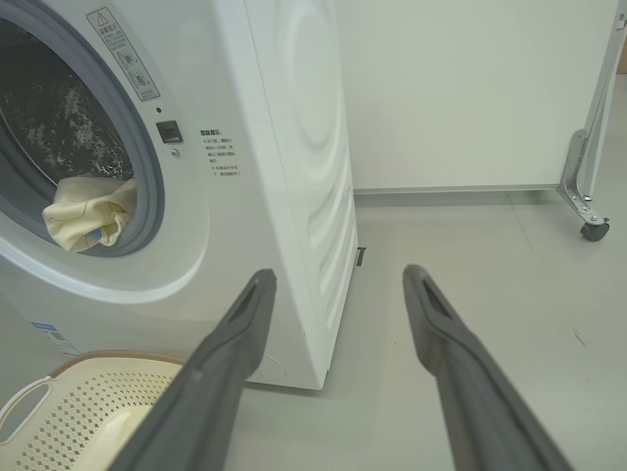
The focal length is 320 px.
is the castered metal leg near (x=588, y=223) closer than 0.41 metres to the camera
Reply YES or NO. NO
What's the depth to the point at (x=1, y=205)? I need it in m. 0.475 metres
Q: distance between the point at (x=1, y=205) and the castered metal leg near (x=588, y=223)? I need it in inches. 45.5 inches
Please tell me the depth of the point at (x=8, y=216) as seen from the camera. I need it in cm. 48.4 centimetres
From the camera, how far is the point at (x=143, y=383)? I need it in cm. 55.4 centimetres
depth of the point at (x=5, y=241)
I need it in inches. 20.7 inches
